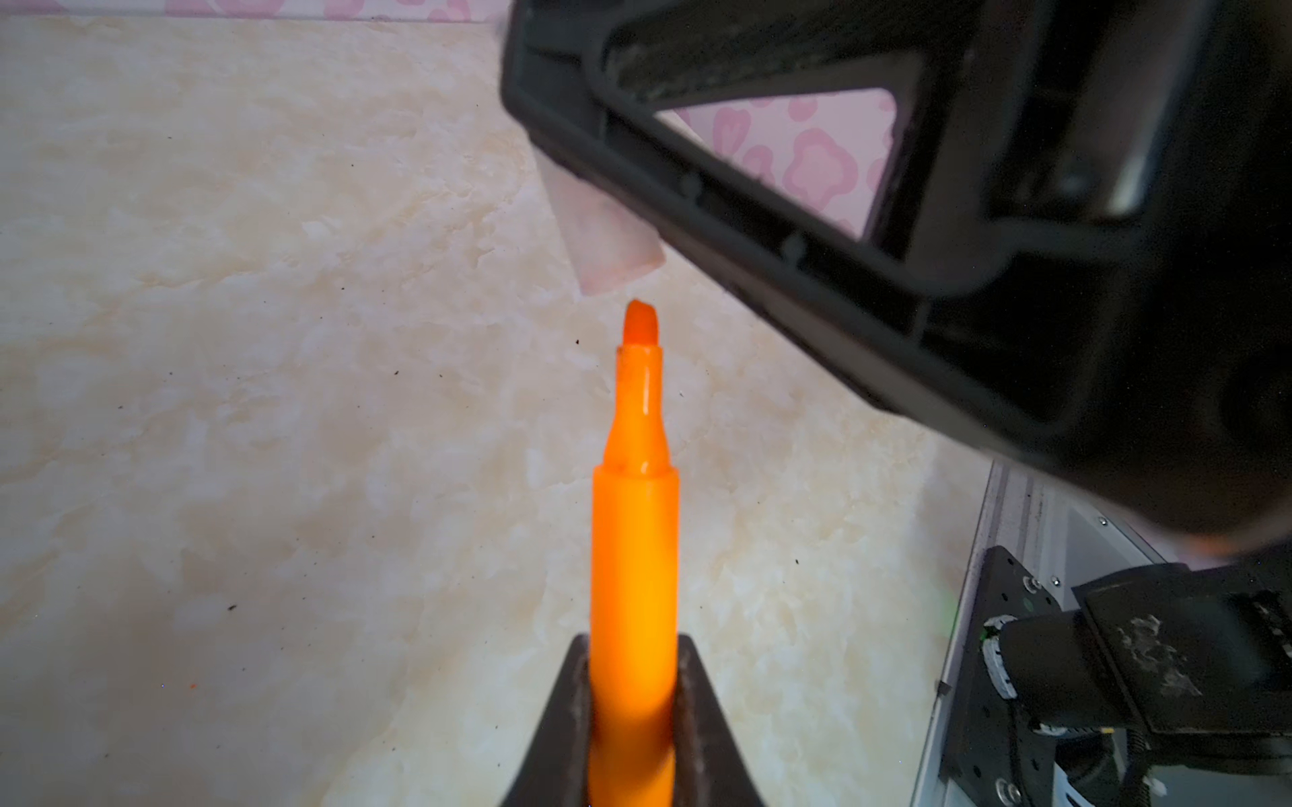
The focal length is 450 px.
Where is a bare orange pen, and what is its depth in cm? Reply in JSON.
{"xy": [648, 640], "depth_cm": 6.8}
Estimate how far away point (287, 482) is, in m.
0.221
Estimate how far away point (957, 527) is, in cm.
40.1
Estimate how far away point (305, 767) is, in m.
0.177
